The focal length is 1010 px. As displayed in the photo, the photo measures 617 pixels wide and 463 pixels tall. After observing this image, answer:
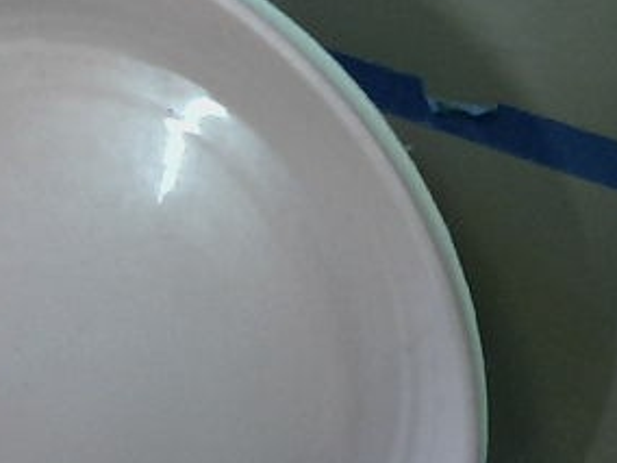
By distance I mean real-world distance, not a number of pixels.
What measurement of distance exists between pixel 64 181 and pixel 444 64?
0.321ft

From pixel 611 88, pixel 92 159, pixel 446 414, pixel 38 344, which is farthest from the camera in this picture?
pixel 38 344

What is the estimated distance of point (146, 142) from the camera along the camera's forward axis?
23.4cm

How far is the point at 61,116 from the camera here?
0.788 feet

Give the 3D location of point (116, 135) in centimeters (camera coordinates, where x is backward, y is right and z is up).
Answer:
(-23.6, -4.5, 2.2)

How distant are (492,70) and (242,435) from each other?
0.108 m

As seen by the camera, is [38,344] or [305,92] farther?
[38,344]

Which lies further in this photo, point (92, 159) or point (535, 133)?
point (92, 159)

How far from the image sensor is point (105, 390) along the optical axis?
0.262 meters

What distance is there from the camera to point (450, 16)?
0.205 m

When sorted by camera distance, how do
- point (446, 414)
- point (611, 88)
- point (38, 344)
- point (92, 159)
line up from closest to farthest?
point (611, 88)
point (446, 414)
point (92, 159)
point (38, 344)

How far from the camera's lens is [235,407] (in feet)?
0.816

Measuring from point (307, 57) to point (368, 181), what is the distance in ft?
0.103

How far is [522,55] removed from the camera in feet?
0.662

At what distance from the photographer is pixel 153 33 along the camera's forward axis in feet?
0.709

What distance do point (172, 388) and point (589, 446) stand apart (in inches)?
3.96

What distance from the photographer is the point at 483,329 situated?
0.224 m

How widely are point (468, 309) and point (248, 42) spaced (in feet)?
0.225

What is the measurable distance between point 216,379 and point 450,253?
0.080 metres

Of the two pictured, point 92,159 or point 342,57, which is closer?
point 342,57

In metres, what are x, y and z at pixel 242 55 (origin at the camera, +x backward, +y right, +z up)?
(-0.206, -0.014, 0.036)

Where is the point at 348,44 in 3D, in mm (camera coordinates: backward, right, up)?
(-215, 9, 40)

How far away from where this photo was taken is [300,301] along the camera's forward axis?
0.760 ft
